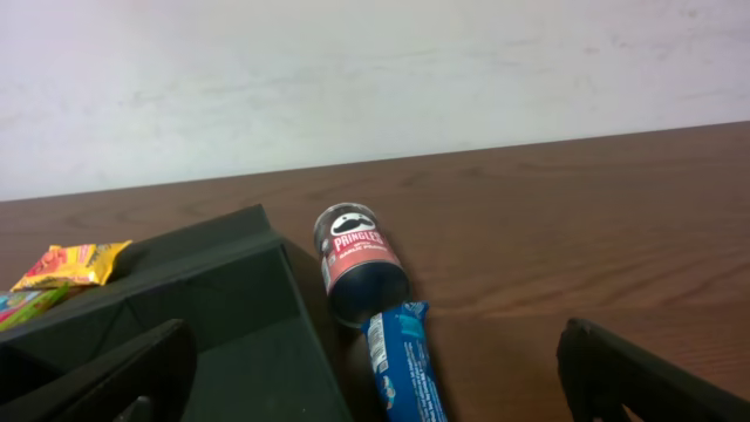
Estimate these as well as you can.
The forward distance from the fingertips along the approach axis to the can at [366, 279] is 6.7 inches.
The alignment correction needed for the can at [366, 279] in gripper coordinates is 0.2 inches left and 3.9 inches down.
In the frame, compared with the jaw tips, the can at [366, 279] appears higher.
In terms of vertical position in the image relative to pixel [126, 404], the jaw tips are further up.
